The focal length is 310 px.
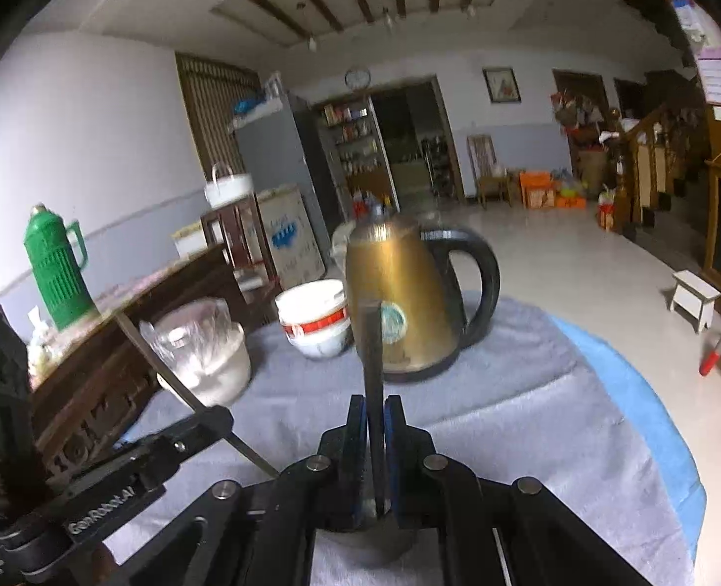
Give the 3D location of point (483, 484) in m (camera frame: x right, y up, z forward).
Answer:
(0.033, -0.051, 0.065)

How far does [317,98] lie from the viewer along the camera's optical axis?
12.659 ft

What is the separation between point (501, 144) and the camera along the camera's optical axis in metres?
3.691

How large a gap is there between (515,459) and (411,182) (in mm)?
4880

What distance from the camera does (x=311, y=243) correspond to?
2.574 metres

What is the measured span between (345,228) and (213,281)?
1.802 meters

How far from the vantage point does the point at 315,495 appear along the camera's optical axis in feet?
0.217

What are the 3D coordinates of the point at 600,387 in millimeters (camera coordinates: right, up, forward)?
(286, -105, 266)

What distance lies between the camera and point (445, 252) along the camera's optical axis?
0.360 m

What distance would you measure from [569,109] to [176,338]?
5.232 metres

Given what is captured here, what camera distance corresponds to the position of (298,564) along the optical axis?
0.042 m

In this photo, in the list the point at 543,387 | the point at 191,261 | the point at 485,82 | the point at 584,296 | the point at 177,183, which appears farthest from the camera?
the point at 485,82

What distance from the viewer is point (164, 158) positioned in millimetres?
1731

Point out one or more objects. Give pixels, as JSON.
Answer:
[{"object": "green thermos", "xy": [56, 276]}, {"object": "dark wooden sideboard", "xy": [94, 370]}, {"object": "blue round table", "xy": [637, 395]}]

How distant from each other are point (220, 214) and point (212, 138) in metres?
1.398

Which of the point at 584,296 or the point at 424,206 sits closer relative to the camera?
the point at 584,296

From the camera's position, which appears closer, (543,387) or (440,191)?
(543,387)

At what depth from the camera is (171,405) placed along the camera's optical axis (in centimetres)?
48.3
